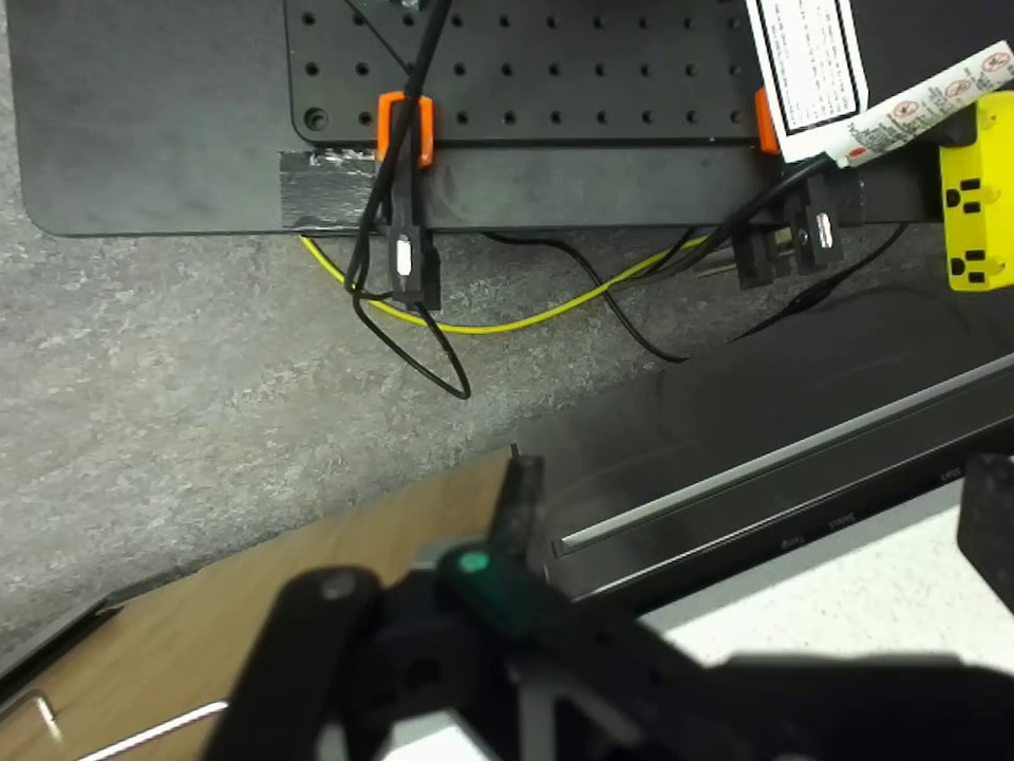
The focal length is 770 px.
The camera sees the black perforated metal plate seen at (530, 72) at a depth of 42 centimeters.
